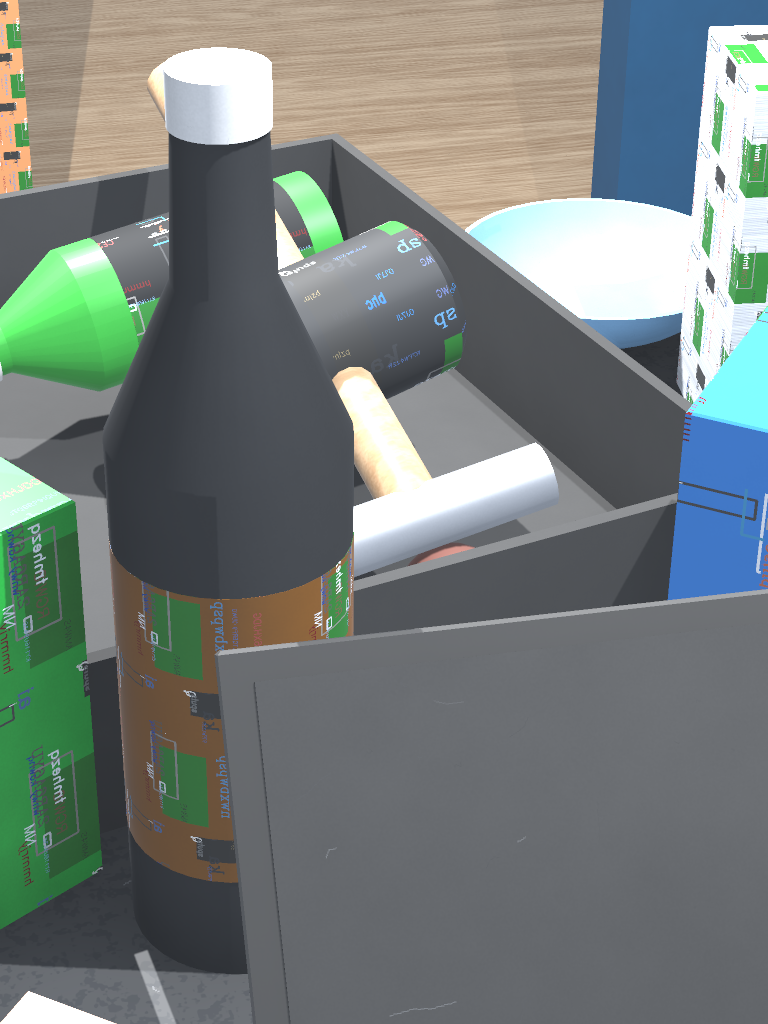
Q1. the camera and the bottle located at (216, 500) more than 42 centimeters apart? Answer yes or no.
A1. yes

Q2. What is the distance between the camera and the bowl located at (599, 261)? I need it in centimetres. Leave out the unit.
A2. 118.0

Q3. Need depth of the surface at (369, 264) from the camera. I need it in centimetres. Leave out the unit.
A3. 91.3

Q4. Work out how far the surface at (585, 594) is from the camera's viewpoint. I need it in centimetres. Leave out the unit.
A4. 84.0

